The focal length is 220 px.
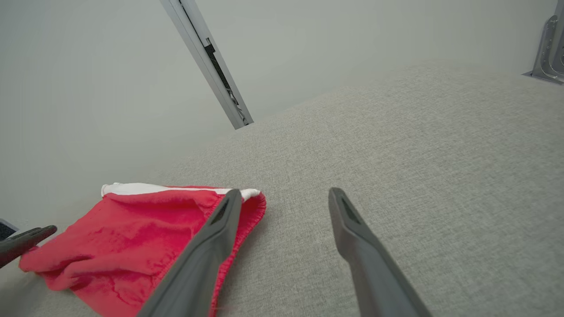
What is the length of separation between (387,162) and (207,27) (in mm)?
569

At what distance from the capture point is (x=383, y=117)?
0.25 m

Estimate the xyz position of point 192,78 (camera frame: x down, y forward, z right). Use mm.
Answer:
(-267, 593, -245)

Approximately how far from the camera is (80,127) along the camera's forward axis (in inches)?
24.34

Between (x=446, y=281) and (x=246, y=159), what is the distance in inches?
8.92

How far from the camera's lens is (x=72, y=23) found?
48.5 cm

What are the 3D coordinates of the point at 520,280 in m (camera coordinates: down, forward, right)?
(0.054, 0.104, 0.123)

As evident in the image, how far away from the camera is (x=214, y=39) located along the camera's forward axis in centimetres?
55.4

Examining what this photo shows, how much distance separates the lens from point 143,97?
60.0 cm

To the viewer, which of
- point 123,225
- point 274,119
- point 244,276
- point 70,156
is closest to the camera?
point 244,276

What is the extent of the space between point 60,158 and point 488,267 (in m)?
0.98

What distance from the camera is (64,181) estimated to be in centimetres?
70.7

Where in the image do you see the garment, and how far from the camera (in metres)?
[132, 228], 0.213 metres

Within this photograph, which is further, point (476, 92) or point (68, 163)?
point (68, 163)

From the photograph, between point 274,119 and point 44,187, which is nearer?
point 274,119

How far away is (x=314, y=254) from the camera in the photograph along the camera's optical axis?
153 millimetres

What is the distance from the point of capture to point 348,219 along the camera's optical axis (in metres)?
0.08

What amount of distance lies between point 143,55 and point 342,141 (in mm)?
585
